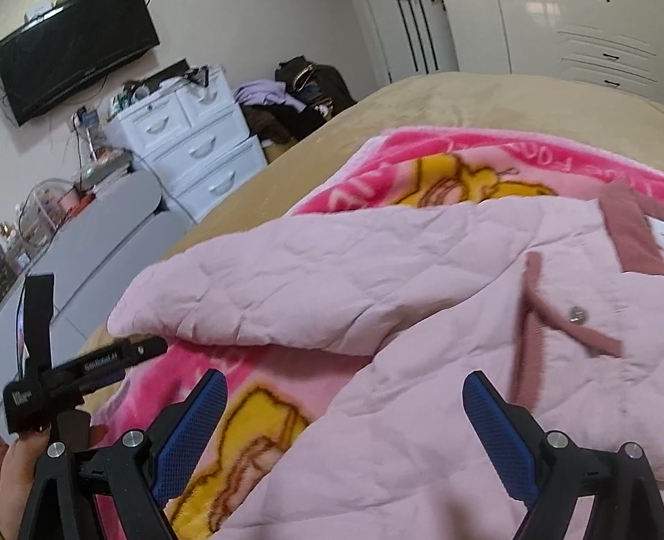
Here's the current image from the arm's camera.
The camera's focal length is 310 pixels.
[INFO] the spot at (x=592, y=161) z distance from camera (cm): 34.8
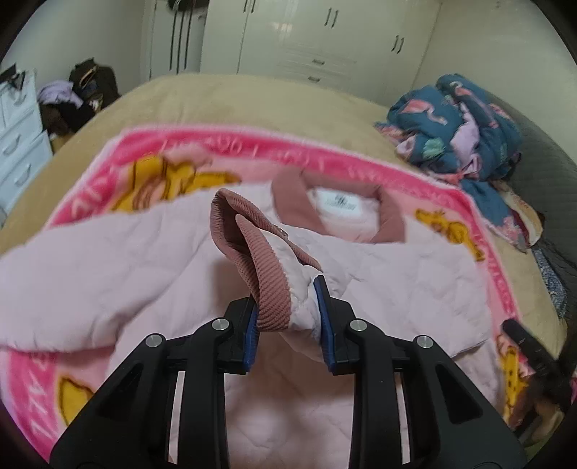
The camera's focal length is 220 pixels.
[INFO] the spot at (x=276, y=253) z distance from camera (cm): 11.4
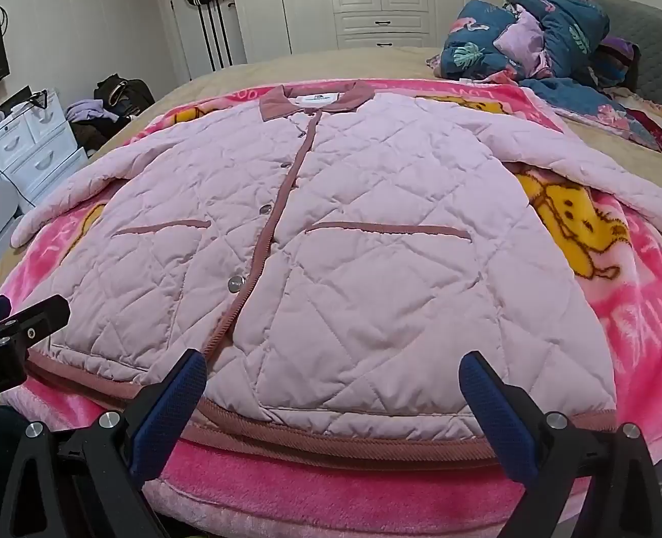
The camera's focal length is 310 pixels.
[INFO] the spot at (x=367, y=39) z distance from camera (cm): 212.5
